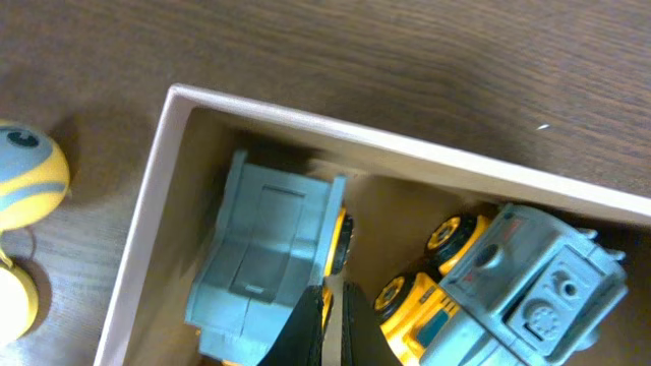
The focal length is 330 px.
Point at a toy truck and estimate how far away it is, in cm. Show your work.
Location: (279, 247)
Opposite edges: (211, 246), (323, 281)
Size in the image = √((323 − 211)² + (281 − 246)²) = 117 px
Real size ≈ 4.6 cm
Distance = focal length × real size / size in the image = 330 × 4.6 / 117 = 13.0 cm
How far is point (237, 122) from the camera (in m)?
0.126
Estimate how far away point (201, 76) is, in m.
0.206
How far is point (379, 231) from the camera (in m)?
0.193
